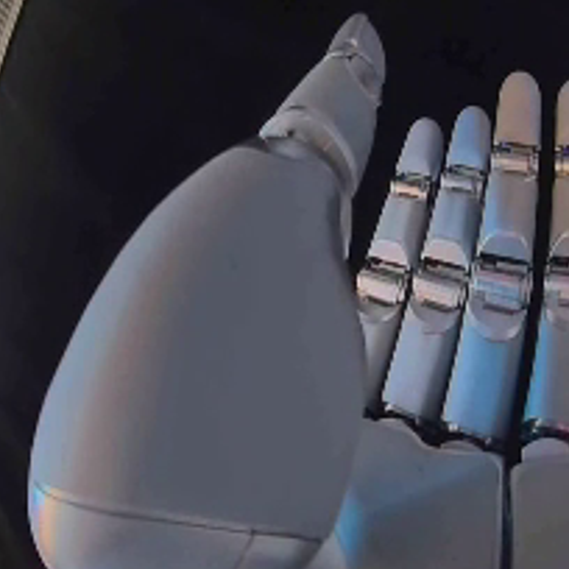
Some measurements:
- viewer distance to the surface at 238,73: 70.6 centimeters
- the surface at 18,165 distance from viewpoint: 96.1 centimeters
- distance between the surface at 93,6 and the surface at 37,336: 75.8 centimeters
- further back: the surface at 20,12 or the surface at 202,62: the surface at 20,12
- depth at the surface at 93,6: 89.6 centimeters
